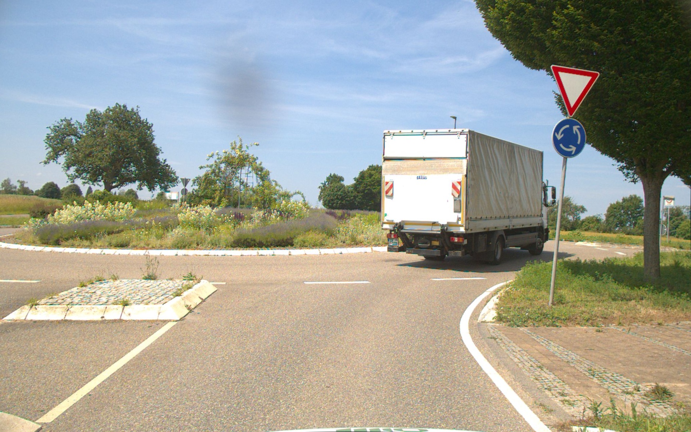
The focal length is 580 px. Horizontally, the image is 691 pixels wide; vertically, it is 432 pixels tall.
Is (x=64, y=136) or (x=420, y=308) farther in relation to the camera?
(x=64, y=136)

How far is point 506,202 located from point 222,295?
10.1m

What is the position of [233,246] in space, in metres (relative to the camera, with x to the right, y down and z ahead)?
(-3.96, 1.08, 19.51)

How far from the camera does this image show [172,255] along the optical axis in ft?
60.2

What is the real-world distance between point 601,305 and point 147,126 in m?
67.2

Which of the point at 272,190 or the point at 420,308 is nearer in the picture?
the point at 420,308

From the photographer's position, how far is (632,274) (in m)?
12.9

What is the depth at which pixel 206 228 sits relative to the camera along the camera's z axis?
69.5 ft

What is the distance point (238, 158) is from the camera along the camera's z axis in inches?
1126

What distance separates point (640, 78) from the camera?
9586 millimetres

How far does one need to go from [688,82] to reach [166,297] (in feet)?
29.4

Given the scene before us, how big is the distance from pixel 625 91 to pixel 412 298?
16.4 ft

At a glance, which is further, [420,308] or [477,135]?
[477,135]

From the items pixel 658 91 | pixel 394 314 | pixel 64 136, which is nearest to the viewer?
pixel 394 314

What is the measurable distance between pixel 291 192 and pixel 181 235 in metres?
8.62

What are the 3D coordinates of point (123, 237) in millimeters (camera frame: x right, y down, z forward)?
(-7887, 830, 20117)

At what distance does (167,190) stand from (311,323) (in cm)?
6732

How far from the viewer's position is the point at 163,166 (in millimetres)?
71337

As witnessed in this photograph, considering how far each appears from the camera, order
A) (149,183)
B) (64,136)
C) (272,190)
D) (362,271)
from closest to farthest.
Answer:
(362,271), (272,190), (64,136), (149,183)

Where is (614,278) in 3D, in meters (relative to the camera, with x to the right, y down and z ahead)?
(4.95, 1.19, 10.94)

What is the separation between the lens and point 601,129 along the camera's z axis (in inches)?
430

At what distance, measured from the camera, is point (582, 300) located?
960cm

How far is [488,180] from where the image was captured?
53.0 feet
